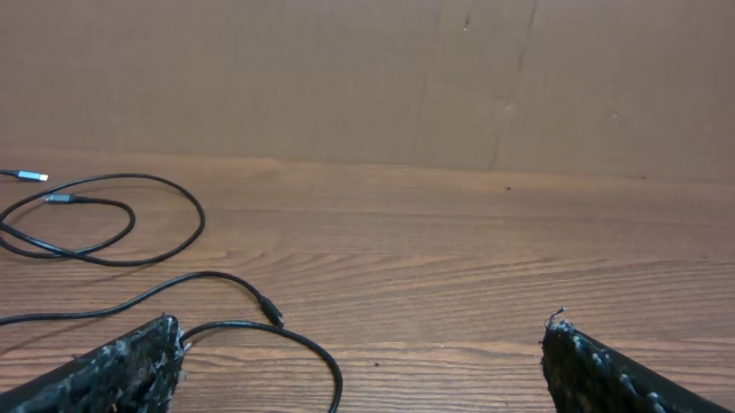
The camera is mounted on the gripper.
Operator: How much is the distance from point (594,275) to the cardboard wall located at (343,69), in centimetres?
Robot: 42.7 cm.
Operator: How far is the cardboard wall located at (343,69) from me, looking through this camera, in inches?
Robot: 21.8 in.
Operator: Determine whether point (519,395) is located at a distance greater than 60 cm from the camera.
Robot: No.
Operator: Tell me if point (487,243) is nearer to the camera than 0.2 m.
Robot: No.
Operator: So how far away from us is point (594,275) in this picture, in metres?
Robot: 0.415 m.
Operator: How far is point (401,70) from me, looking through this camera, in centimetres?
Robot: 56.3 cm.
